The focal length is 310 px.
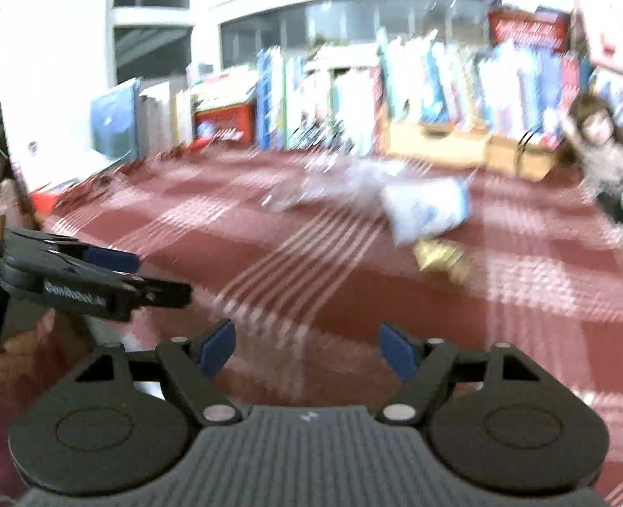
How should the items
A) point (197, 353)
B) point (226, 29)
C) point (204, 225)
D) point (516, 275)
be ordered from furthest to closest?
point (226, 29) > point (204, 225) > point (516, 275) > point (197, 353)

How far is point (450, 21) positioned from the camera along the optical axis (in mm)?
686

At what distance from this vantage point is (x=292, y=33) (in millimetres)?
927

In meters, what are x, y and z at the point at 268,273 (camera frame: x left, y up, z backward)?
(0.038, -0.017, -0.269)

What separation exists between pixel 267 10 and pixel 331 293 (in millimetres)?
1097

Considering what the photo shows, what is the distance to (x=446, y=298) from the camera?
0.225m

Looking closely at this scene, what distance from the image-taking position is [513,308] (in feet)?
0.670

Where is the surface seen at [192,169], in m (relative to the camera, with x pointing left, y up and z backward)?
(0.263, 0.186, -0.634)

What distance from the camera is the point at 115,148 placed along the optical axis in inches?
26.35

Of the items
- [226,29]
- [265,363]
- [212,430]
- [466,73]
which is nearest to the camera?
[212,430]

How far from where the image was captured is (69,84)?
57.9cm

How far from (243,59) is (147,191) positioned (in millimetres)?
867

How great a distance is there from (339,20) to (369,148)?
1.784 ft

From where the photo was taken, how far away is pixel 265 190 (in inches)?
18.40

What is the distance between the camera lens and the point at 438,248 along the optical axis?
0.247 meters

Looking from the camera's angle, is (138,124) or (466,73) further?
(138,124)

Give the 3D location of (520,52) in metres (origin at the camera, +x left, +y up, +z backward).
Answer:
(-0.477, 0.456, -0.467)

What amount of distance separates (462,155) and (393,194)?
0.449 meters

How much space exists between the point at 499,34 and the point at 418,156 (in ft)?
1.309

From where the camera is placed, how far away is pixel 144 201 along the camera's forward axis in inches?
18.44

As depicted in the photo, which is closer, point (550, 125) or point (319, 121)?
point (550, 125)

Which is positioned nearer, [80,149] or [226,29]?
[80,149]

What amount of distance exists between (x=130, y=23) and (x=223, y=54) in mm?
430
